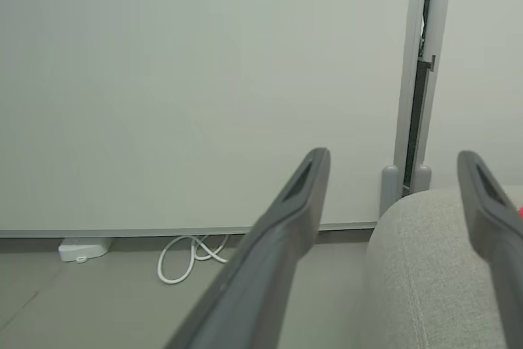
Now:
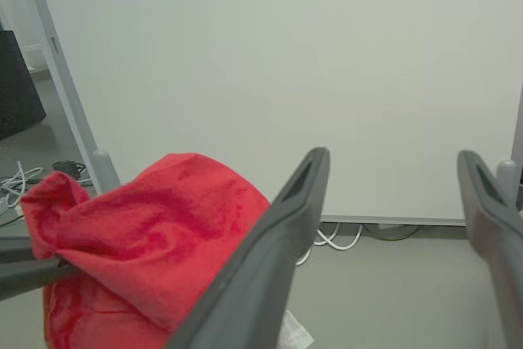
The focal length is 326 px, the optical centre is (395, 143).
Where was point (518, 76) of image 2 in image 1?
[395, 87]
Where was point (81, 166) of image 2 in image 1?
out of view
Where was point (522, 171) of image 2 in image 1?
[404, 175]
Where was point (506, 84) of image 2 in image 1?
[384, 94]
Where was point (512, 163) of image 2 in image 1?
[394, 168]
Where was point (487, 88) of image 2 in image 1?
[368, 98]
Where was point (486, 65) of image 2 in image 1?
[366, 77]
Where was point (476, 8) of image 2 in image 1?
[354, 23]
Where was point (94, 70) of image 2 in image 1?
out of view
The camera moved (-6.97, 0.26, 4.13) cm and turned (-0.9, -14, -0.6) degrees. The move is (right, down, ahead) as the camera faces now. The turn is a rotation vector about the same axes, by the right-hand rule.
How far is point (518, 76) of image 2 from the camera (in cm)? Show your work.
In image 1: (395, 87)
Lens distortion: small
Without the rotation = (395, 87) rotated by (0.9, 14, 0.6) degrees = (477, 80)
Disparity in x = 477 − 518 = -41 px
Pixels from centre = 477 − 395 = 82 px
Depth = (focal length × move right − pixels from centre × move ahead) ÷ disparity = (326 × (-6.97) − 82 × 4.13) ÷ (-41) = (-2272.22 − 338.66) ÷ (-41) = -2610.88 ÷ (-41) = 63.7 cm
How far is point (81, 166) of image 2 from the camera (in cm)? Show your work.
In image 1: out of view, so can't triangulate
Depth ≈ 108.3 cm
